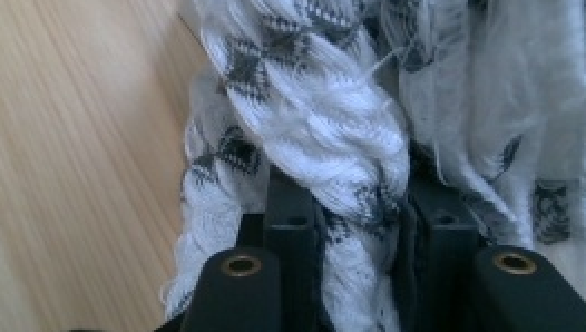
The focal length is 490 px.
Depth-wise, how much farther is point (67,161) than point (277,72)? Point (67,161) sits 3.4 cm further back.
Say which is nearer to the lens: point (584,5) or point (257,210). Looks like point (584,5).
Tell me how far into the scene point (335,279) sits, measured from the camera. I'd estimate 7.9 cm.
